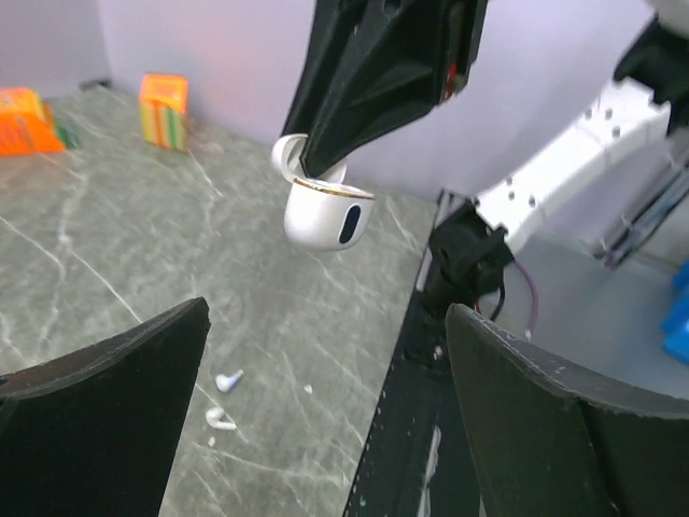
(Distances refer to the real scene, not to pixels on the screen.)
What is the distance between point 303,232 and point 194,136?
661 mm

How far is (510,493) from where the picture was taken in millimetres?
91

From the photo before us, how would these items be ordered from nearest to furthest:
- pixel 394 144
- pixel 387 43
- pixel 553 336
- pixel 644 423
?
pixel 644 423 < pixel 387 43 < pixel 553 336 < pixel 394 144

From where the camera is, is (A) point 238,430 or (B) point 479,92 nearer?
(A) point 238,430

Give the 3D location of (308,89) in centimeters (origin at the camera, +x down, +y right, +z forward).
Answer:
(-7.8, -1.6, 19.1)

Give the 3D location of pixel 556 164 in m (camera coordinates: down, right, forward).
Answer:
(-0.099, 0.217, 0.426)

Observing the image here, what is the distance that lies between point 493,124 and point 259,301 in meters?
0.462

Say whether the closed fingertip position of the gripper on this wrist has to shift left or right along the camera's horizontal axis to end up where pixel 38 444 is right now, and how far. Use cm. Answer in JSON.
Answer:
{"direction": "left", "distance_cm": 4.4}

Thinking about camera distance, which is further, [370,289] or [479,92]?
[479,92]

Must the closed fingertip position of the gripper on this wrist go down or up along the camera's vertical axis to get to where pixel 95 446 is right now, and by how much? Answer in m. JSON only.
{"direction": "down", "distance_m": 0.019}

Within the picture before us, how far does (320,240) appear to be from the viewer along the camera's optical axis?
0.182 metres

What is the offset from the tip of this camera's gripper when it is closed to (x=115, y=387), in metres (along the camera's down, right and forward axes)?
(0.010, -0.043, -0.059)

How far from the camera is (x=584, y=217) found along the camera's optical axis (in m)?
0.715

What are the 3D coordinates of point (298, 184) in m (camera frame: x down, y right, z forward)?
(-0.032, -0.018, 0.176)

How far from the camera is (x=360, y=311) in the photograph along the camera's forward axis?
53.2 centimetres

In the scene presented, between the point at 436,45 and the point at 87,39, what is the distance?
0.849m

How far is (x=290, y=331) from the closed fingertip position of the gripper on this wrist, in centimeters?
35.2

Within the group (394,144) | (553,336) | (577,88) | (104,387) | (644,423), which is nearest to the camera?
(644,423)

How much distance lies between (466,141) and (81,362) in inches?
27.73

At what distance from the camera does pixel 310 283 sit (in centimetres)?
55.0

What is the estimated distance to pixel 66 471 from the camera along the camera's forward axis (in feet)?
0.246

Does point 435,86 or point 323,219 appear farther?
point 435,86

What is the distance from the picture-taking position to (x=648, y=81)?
401 mm

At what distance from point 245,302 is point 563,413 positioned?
46.7 centimetres

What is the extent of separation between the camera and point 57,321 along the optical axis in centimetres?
44.2

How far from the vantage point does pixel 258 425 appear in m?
0.405

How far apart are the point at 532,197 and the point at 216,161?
0.506 metres
